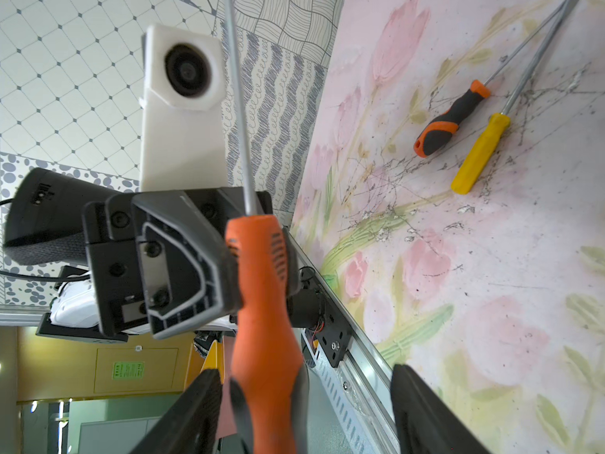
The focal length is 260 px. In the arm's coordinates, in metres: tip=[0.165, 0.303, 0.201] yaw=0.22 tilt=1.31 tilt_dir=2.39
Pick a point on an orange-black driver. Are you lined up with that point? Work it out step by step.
Orange-black driver: at (447, 123)
Going straight down, the gripper lands at: (577, 378)
Gap right in the picture ≈ -0.015 m
Gap up in the picture ≈ 0.211 m
Picture right, in the arm's axes = (cos(yaw), sin(yaw)) = (cos(0.22), sin(0.22)) = (0.976, 0.218)
Picture up, in the arm's axes = (-sin(yaw), cos(yaw)) = (-0.218, 0.976)
Move = gap right × picture right + gap up × picture up = -0.015 × (0.976, 0.218) + 0.211 × (-0.218, 0.976) = (-0.061, 0.203) m
Target = tip + move = (0.165, 0.303) + (-0.061, 0.203) = (0.104, 0.506) m
Distance to move = √((-0.061)² + 0.203²) = 0.212 m
Lined up (within 0.02 m)? 0.212 ≥ 0.02, so no
